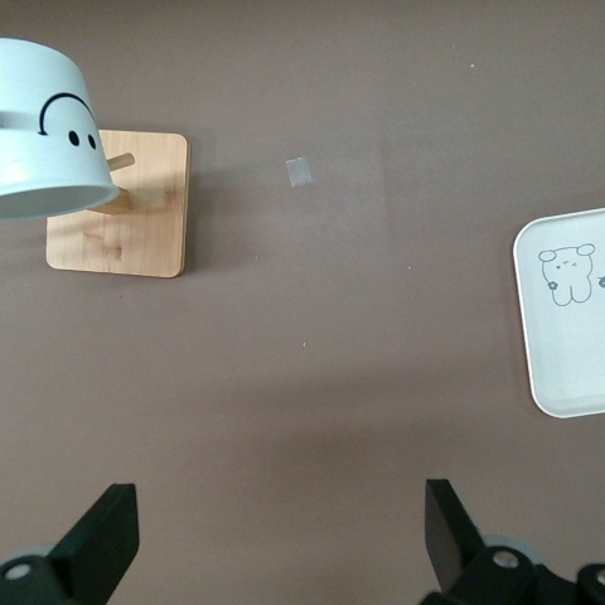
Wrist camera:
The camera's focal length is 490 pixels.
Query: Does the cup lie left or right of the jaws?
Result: left
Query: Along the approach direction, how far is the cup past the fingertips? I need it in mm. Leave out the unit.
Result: 119
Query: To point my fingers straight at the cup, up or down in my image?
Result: up
